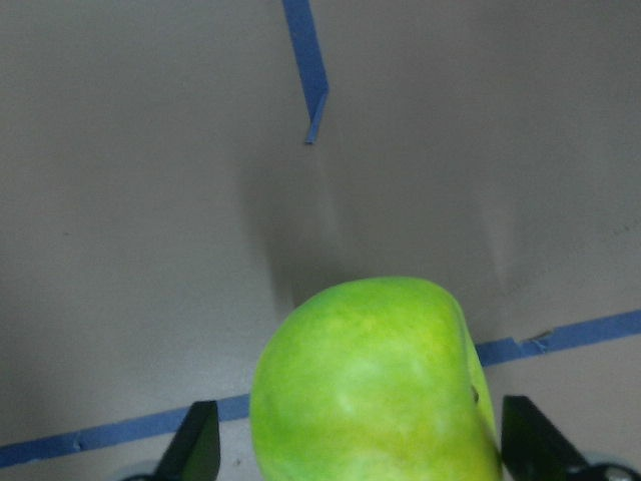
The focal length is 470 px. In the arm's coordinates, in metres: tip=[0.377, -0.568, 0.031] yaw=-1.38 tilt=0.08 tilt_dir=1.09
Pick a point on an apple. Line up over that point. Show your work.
Apple: at (371, 388)
Spot straight below the gripper: (356, 408)
Offset right in the image ≈ 0.005 m
Offset up in the image ≈ 0.015 m
Image right, in the arm's axes = (cos(yaw), sin(yaw)) = (cos(-1.38), sin(-1.38)) = (0.190, -0.982)
Image up, in the arm's axes = (-sin(yaw), cos(yaw)) = (0.982, 0.190)
Move = offset right × image right + offset up × image up = 0.005 × (0.190, -0.982) + 0.015 × (0.982, 0.190) = (0.016, -0.002) m
Target = tip + move = (0.377, -0.568) + (0.016, -0.002) = (0.393, -0.570) m
Distance to move = √(0.016² + (-0.002)²) = 0.016 m
Already lined up (within 0.02 m)? 0.016 < 0.02, so yes
